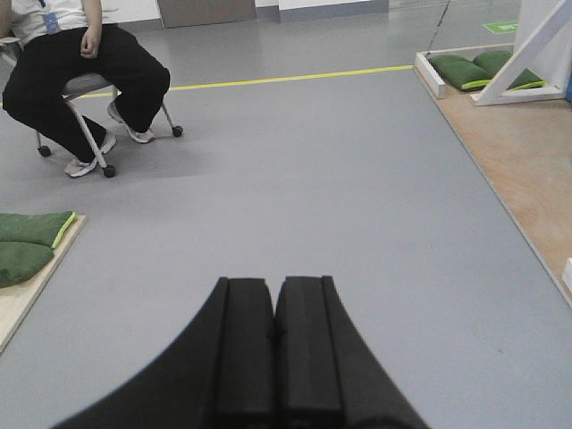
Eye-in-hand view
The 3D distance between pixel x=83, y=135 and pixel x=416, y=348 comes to 1.58 m.
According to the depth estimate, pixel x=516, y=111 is 2.07 m from the camera.
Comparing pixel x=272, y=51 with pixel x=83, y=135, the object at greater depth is pixel x=272, y=51.
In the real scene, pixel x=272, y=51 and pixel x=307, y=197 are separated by 1.98 m, point to point.
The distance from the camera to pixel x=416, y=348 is 1.12 m.
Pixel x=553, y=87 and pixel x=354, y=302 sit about 1.65 m from each other.
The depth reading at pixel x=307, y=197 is 1.71 m.
